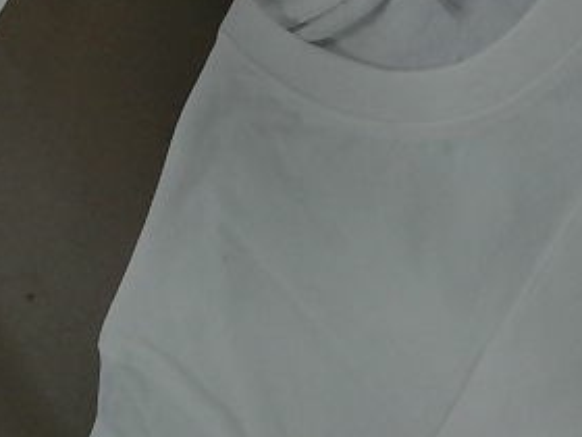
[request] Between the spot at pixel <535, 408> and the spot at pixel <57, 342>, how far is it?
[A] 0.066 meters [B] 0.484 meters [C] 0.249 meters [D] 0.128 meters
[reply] [C]
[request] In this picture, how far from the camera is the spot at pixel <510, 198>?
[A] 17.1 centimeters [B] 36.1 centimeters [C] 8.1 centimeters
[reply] [B]
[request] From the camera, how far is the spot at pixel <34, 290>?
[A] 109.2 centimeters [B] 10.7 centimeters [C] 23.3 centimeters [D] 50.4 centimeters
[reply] [D]
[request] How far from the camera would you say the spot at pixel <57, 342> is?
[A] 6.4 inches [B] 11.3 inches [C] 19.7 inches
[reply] [C]
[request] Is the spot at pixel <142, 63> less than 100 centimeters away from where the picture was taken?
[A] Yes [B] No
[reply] [A]
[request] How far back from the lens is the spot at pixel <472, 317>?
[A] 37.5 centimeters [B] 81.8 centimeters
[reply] [A]
